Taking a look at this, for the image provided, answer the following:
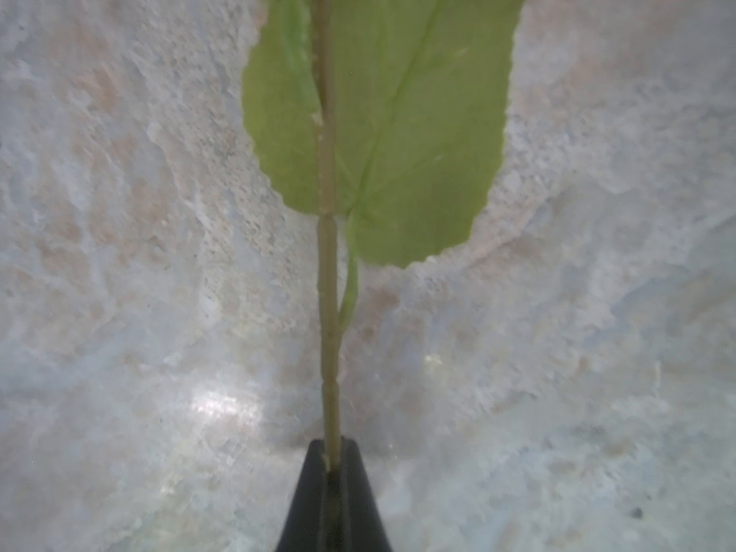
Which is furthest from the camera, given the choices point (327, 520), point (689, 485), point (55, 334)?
point (689, 485)

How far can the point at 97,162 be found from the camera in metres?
0.088

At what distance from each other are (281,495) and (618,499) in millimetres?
115

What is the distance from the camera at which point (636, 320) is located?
0.350ft

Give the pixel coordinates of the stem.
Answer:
[327,313]

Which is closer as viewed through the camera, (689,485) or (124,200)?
(124,200)

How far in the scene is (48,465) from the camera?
3.98 inches

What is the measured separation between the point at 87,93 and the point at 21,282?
2.36 inches

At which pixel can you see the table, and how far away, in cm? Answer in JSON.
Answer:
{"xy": [100, 287], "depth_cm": 9.3}

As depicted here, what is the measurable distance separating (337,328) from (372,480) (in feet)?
0.167

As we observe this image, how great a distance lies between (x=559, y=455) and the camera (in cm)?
11.3

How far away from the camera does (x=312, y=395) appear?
103 mm

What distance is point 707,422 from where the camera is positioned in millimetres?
114

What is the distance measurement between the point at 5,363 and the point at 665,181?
8.39 inches

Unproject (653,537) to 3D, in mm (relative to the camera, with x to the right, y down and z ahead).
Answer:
(97, 84, 120)

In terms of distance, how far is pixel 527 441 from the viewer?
11.1 centimetres

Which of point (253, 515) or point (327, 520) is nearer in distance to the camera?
point (327, 520)

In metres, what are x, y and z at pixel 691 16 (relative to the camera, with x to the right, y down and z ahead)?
(0.085, -0.064, 0.094)

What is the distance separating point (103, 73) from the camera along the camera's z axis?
84 mm
